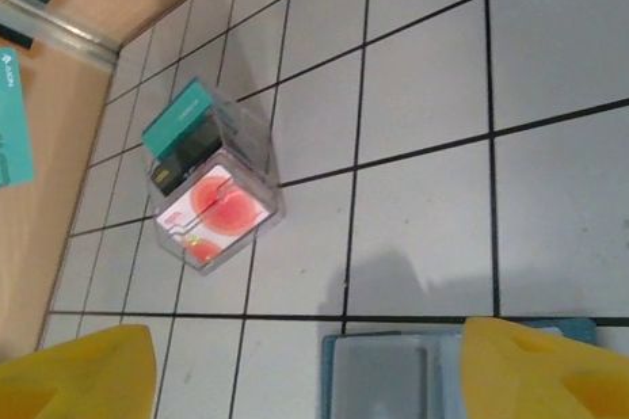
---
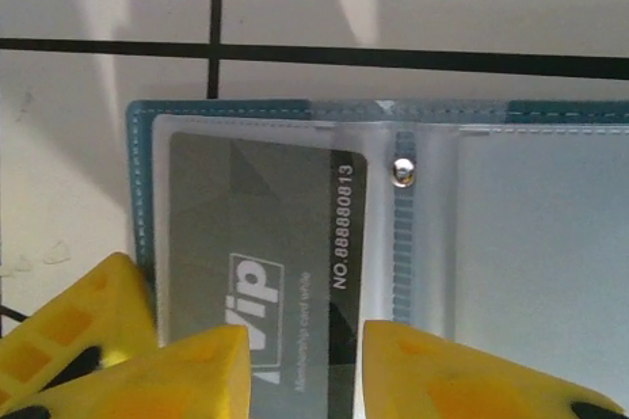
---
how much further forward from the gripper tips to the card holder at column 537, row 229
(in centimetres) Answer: 1.5 centimeters
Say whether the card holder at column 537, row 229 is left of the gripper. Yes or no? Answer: No
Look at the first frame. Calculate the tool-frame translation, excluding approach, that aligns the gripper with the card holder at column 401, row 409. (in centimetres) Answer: Right 5.3 centimeters, down 16.2 centimeters
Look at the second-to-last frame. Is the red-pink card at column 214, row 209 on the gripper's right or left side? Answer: Left
